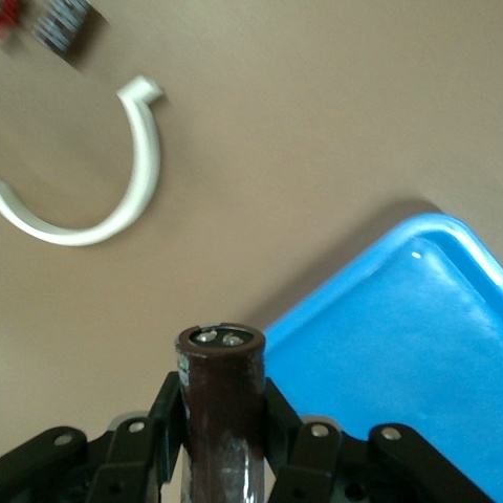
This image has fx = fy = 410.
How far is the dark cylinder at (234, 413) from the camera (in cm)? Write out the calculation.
True span ≈ 2.4 cm
Edge pixels: (187, 413), (263, 413)
Apparent span = 263 - 187 = 76 px
Distance from the camera = focal length × true span / apparent span = 410 × 2.4 / 76 = 12.9 cm
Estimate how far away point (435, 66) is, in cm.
30.2
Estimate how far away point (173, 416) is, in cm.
13.3
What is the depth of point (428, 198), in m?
0.327
